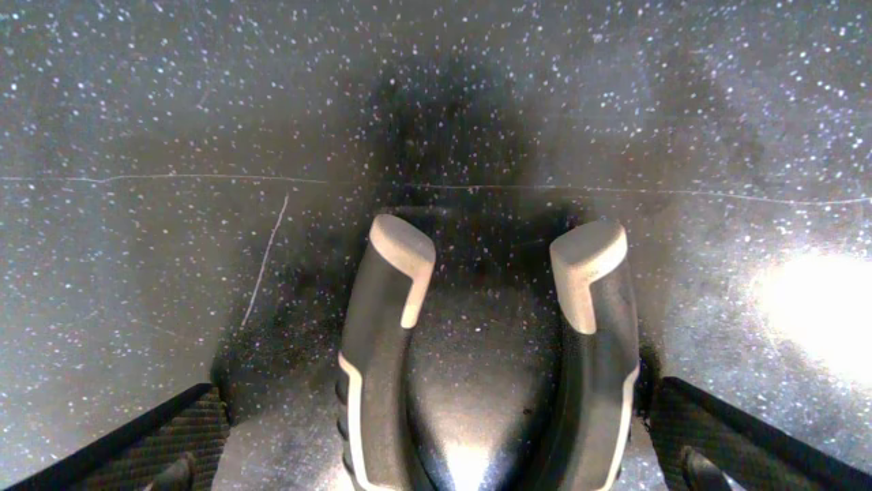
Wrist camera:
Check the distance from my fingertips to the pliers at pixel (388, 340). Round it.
0.03 m
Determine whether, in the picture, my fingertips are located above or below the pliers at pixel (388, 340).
below
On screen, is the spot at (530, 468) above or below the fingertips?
below
